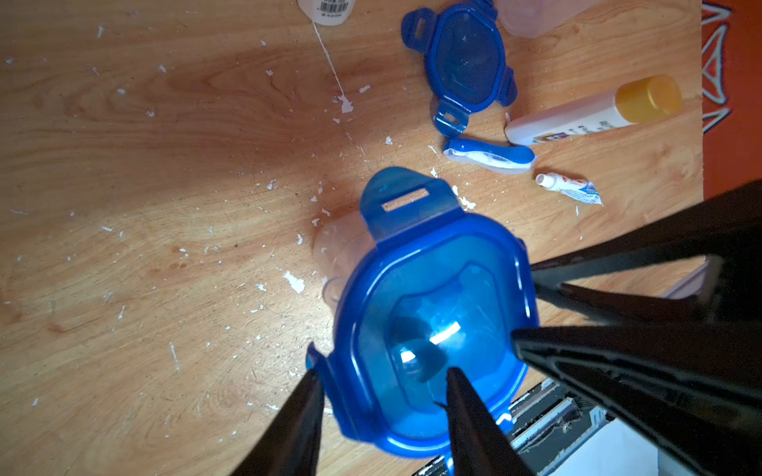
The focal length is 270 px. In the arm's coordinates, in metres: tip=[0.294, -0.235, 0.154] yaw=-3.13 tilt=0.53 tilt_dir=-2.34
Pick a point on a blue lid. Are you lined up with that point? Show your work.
Blue lid: at (432, 313)
Going straight down, the gripper lands at: (385, 381)
Offset right in the picture ≈ 0.017 m
Offset up in the picture ≈ 0.022 m
Picture right, in the arm's axes = (cos(yaw), sin(yaw)) = (cos(-3.13), sin(-3.13)) = (-1.000, -0.012)
Picture up, in the arm's axes = (-sin(yaw), cos(yaw)) = (0.012, -1.000)
Move = offset right · picture right + offset up · picture up = 0.017 · (-1.000, -0.012) + 0.022 · (0.012, -1.000) = (-0.017, -0.022) m
New position = tip + move = (0.294, -0.235) + (-0.017, -0.022) = (0.277, -0.257) m
Distance to move = √((-0.017)² + (-0.022)²) = 0.028 m
Lined up (within 0.02 m)? 0.028 ≥ 0.02, so no
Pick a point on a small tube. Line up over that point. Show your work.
Small tube: at (569, 190)
Going straight down, the gripper lands at: (385, 381)
Offset right in the picture ≈ 0.266 m
Offset up in the picture ≈ 0.070 m
Picture right, in the arm's axes = (cos(yaw), sin(yaw)) = (cos(-3.13), sin(-3.13)) = (-1.000, -0.012)
Picture up, in the arm's axes = (-sin(yaw), cos(yaw)) = (0.012, -1.000)
Move = offset right · picture right + offset up · picture up = 0.266 · (-1.000, -0.012) + 0.070 · (0.012, -1.000) = (-0.265, -0.073) m
New position = tip + move = (0.294, -0.235) + (-0.265, -0.073) = (0.029, -0.308) m
Distance to move = √((-0.265)² + (-0.073)²) = 0.275 m
Already lined up (within 0.02 m)? 0.275 ≥ 0.02, so no
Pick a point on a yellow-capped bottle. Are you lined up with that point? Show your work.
Yellow-capped bottle: at (589, 110)
Going straight down, the gripper lands at: (385, 381)
Offset right in the picture ≈ 0.184 m
Offset up in the picture ≈ 0.122 m
Picture right, in the arm's axes = (cos(yaw), sin(yaw)) = (cos(-3.13), sin(-3.13)) = (-1.000, -0.012)
Picture up, in the arm's axes = (-sin(yaw), cos(yaw)) = (0.012, -1.000)
Move = offset right · picture right + offset up · picture up = 0.184 · (-1.000, -0.012) + 0.122 · (0.012, -1.000) = (-0.183, -0.124) m
New position = tip + move = (0.294, -0.235) + (-0.183, -0.124) = (0.111, -0.359) m
Distance to move = √((-0.183)² + (-0.124)²) = 0.221 m
Lined up (within 0.02 m)? 0.221 ≥ 0.02, so no
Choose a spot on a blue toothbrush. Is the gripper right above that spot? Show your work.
Blue toothbrush: at (491, 155)
Going straight down, the gripper lands at: (385, 381)
Offset right in the picture ≈ 0.158 m
Offset up in the picture ≈ 0.100 m
Picture right, in the arm's axes = (cos(yaw), sin(yaw)) = (cos(-3.13), sin(-3.13)) = (-1.000, -0.012)
Picture up, in the arm's axes = (-sin(yaw), cos(yaw)) = (0.012, -1.000)
Move = offset right · picture right + offset up · picture up = 0.158 · (-1.000, -0.012) + 0.100 · (0.012, -1.000) = (-0.157, -0.102) m
New position = tip + move = (0.294, -0.235) + (-0.157, -0.102) = (0.137, -0.337) m
Distance to move = √((-0.157)² + (-0.102)²) = 0.187 m
Lined up (within 0.02 m)? 0.187 ≥ 0.02, so no
